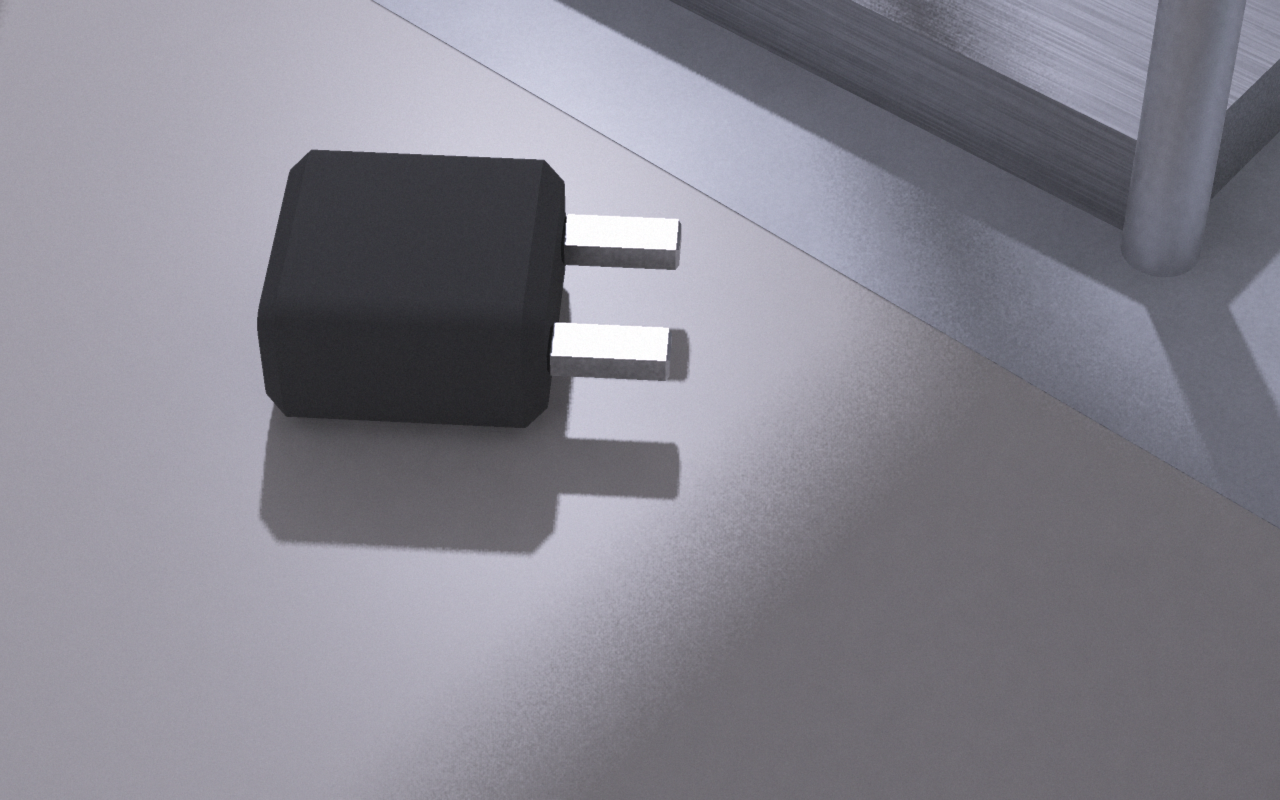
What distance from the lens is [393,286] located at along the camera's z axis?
0.400 meters

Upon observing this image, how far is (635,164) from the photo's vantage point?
45.0 centimetres

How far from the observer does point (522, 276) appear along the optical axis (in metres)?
0.402

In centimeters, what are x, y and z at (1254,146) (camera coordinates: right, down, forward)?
(9.3, -3.8, 44.9)

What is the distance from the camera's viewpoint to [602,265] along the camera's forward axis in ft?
1.383

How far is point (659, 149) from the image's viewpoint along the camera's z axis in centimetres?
45.3

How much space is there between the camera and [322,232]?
0.408 metres

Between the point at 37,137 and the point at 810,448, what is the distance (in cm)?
13.3

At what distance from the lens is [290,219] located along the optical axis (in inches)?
16.17

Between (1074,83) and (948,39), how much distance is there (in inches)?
0.81

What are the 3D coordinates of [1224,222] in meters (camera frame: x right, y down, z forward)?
(0.087, -0.026, 0.441)

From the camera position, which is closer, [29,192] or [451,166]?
[451,166]

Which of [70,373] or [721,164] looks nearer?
[70,373]

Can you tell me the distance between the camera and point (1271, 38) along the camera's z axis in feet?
1.452

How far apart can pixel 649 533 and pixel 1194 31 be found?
0.100 metres

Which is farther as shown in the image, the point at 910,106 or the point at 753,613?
the point at 910,106

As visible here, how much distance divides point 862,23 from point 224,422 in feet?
0.380
